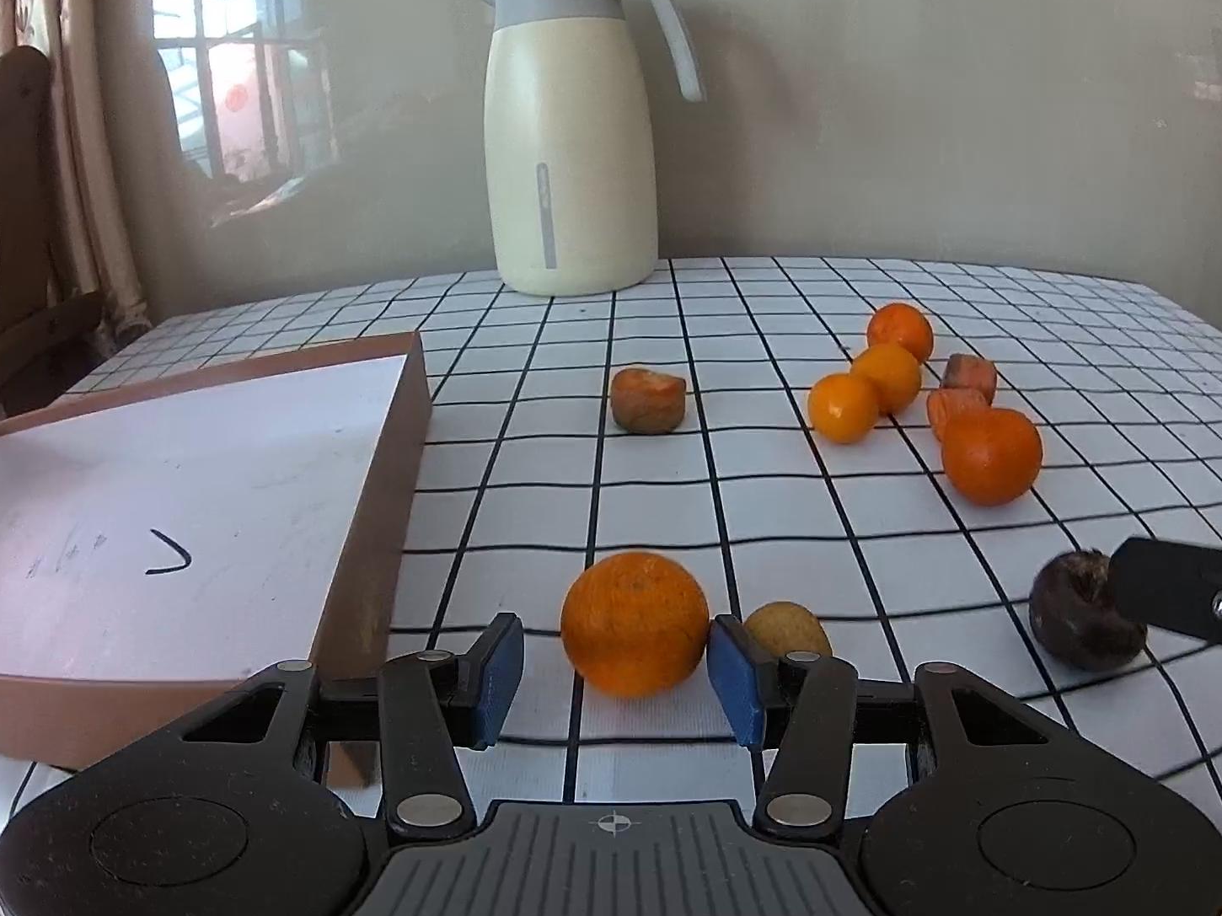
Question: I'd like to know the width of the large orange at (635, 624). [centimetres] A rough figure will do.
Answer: 4cm.

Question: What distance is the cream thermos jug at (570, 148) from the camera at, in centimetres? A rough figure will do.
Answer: 41cm.

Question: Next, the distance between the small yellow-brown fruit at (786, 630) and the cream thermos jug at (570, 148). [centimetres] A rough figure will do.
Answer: 38cm.

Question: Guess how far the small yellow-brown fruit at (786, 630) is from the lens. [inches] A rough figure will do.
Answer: 6in.

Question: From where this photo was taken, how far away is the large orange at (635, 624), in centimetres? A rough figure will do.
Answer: 14cm.

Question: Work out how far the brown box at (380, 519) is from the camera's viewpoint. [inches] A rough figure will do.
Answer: 8in.

